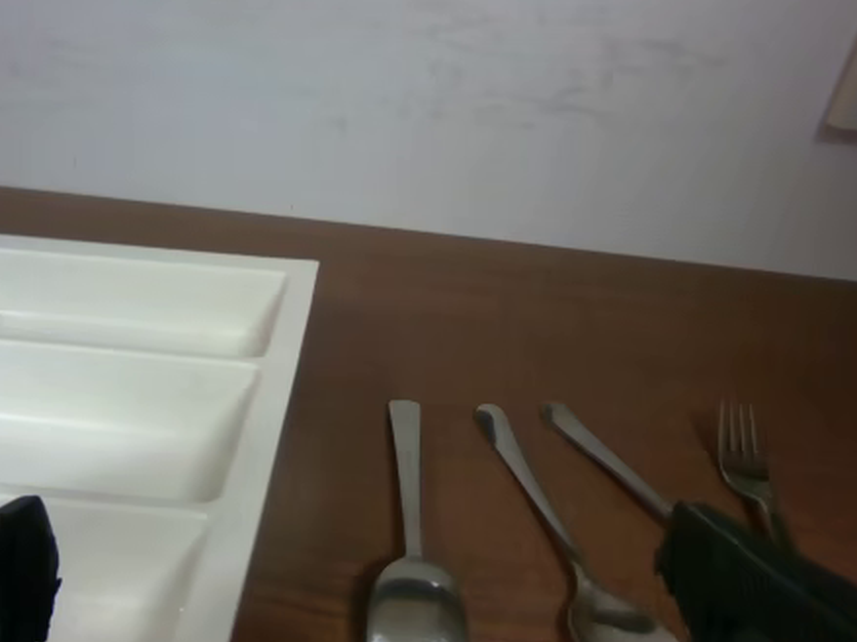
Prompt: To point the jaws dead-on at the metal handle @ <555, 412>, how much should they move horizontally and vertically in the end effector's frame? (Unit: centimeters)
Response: right: 12.1 cm / down: 15.5 cm

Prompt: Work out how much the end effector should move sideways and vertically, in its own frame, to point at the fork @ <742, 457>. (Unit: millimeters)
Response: right: 222 mm / down: 164 mm

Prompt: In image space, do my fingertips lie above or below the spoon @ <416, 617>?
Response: above

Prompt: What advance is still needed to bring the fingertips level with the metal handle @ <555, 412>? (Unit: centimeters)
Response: ~25.6 cm

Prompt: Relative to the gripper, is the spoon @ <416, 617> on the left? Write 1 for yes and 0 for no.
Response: 0

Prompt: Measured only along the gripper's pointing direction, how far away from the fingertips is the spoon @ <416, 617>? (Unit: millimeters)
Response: ~111 mm

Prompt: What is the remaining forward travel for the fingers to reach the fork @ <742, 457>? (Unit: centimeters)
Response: ~22.4 cm

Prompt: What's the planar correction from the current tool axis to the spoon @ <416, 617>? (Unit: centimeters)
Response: right: 2.4 cm / down: 15.7 cm

